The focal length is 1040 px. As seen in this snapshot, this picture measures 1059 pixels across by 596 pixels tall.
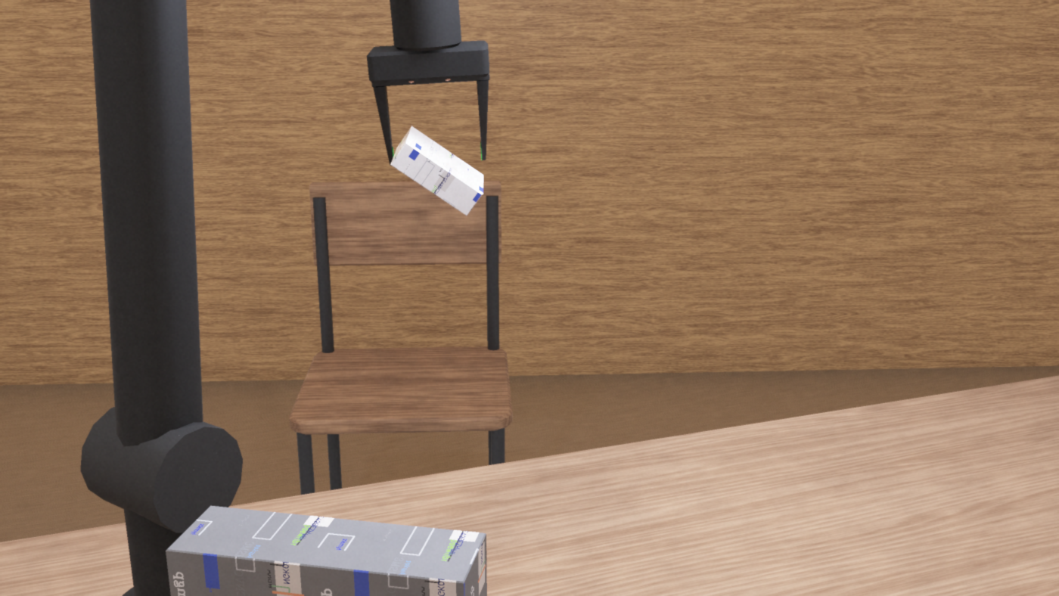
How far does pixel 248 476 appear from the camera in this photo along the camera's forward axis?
9.163ft

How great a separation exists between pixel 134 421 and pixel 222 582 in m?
0.168

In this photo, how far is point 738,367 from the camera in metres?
3.540

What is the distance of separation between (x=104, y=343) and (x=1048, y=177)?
3136 millimetres

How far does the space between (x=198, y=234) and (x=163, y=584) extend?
8.724 feet

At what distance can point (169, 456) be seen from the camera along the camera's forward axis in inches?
29.43

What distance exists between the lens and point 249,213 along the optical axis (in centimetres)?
329.3

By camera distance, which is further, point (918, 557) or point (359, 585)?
point (918, 557)

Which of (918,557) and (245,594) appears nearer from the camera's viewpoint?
(245,594)

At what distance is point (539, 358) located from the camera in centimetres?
349.0

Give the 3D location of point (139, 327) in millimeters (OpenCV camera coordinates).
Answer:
(-278, 21, 740)

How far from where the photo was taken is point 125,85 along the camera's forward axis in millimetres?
699

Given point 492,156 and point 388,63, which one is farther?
point 492,156

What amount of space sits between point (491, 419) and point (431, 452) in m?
0.947

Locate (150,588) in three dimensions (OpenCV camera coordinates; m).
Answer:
(-0.290, 0.223, 0.796)

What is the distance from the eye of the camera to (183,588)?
65.8 centimetres

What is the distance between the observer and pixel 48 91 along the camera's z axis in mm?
3149
